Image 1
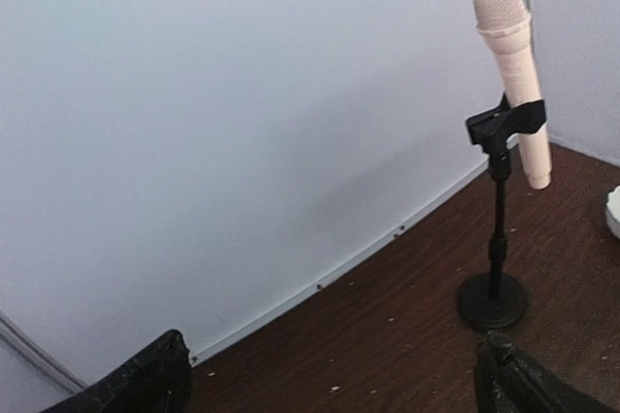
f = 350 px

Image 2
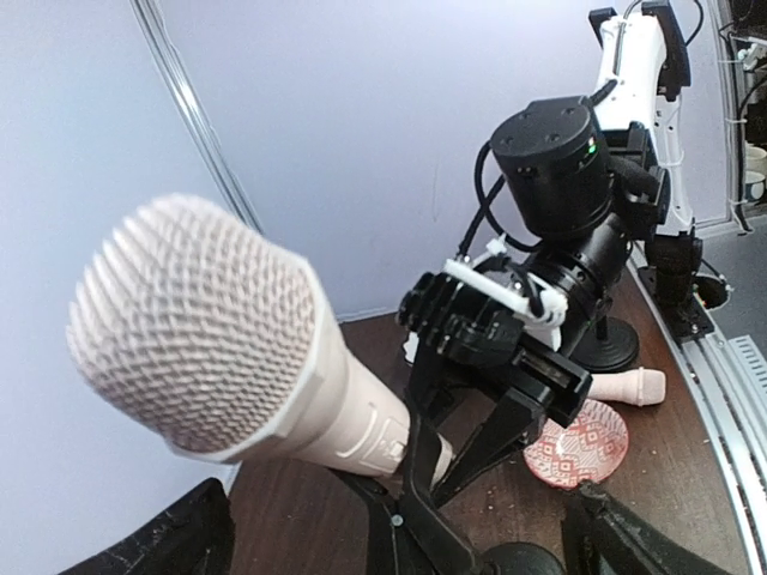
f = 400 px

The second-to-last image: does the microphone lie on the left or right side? right
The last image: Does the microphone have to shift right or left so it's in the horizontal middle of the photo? right
